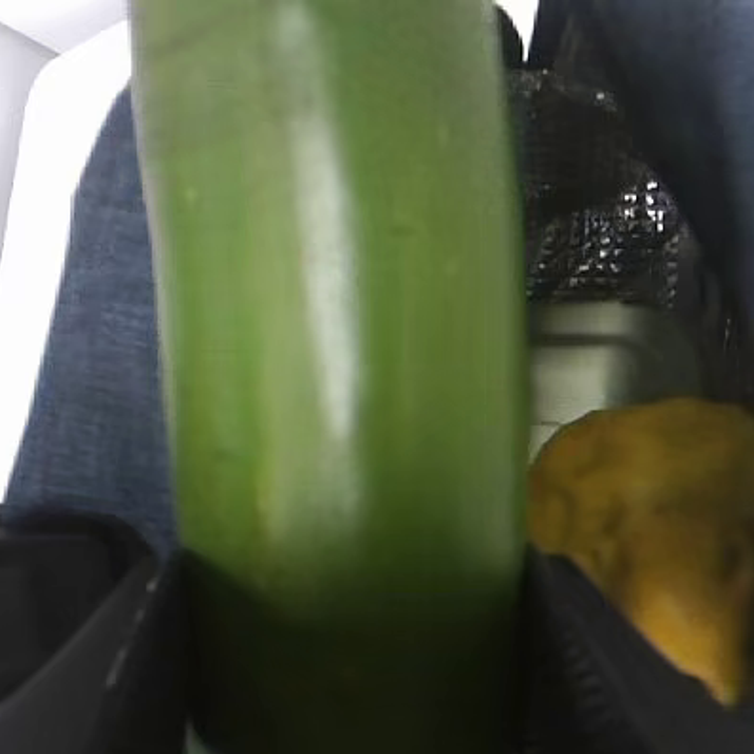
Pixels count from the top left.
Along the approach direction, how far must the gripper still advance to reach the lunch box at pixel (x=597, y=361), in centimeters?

13.7

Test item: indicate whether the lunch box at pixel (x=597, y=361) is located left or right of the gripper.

right

